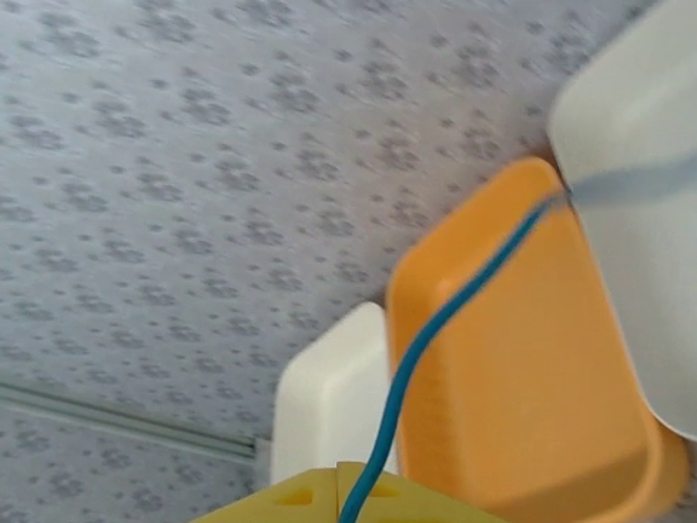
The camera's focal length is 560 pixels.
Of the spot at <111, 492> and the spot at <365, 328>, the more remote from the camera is the spot at <111, 492>.
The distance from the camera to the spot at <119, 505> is 85.0 cm.
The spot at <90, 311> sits 74.5 cm from the camera.
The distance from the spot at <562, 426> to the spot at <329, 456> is 37.7 cm.
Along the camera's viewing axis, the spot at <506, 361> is 57.2 cm out.
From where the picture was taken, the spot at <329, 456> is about 77.4 cm away.
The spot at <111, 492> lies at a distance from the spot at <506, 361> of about 66.4 cm.
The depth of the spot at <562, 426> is 49.2 cm.
